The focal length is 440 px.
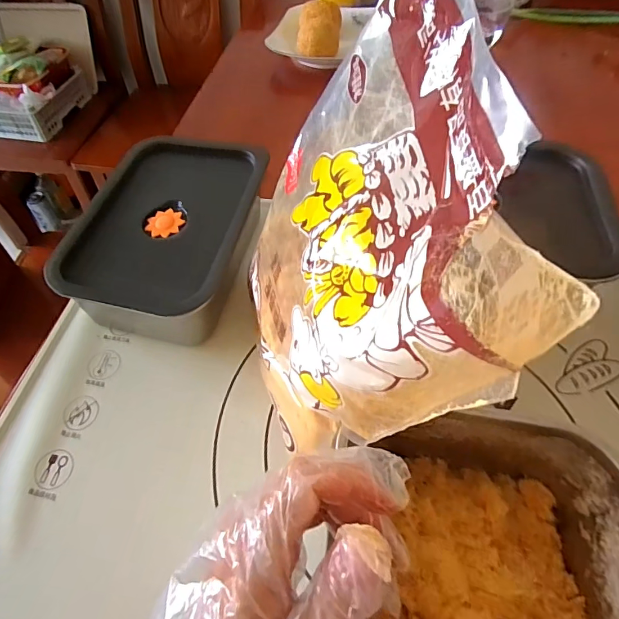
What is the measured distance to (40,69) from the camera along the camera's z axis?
3.539 ft

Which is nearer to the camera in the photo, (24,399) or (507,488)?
(507,488)

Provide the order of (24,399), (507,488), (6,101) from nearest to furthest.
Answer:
(507,488) < (24,399) < (6,101)

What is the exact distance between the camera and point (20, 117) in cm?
111.1

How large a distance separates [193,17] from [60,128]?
50.0 centimetres

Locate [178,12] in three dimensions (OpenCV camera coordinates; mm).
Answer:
(-378, -853, 1146)

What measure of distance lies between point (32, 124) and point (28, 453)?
3.612 ft

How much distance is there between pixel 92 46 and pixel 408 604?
5.031 feet

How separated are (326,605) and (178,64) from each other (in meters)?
1.429

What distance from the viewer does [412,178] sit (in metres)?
0.194

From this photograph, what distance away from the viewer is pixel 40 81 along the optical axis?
3.517 feet

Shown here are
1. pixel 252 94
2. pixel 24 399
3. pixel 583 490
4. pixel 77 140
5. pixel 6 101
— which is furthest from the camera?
pixel 77 140

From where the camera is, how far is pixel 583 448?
0.276 meters

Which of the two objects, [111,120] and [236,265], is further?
[111,120]

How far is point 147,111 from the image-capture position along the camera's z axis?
1.333 metres

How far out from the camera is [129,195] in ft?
1.377

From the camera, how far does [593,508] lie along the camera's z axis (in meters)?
0.283

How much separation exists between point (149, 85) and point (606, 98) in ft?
4.027

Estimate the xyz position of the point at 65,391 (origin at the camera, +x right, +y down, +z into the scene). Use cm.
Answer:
(-21.8, 7.2, 37.4)

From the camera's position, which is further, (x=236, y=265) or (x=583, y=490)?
(x=236, y=265)

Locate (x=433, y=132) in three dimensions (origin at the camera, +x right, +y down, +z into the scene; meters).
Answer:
(0.052, -0.077, 0.190)

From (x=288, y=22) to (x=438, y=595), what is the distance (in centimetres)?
80.1

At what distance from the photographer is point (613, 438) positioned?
36.6 cm
